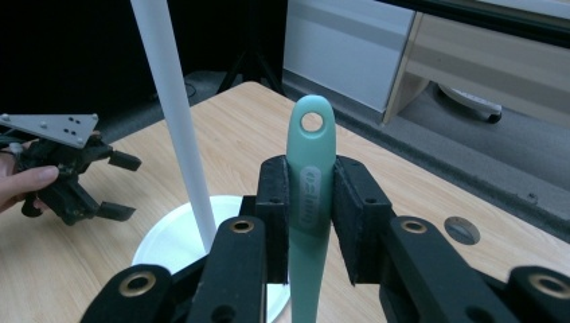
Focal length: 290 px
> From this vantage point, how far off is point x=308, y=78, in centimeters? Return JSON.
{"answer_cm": 179.8}
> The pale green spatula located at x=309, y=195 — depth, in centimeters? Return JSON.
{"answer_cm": 10.6}
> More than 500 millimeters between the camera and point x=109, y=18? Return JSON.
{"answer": true}
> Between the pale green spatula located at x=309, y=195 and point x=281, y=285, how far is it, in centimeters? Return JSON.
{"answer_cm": 28.2}
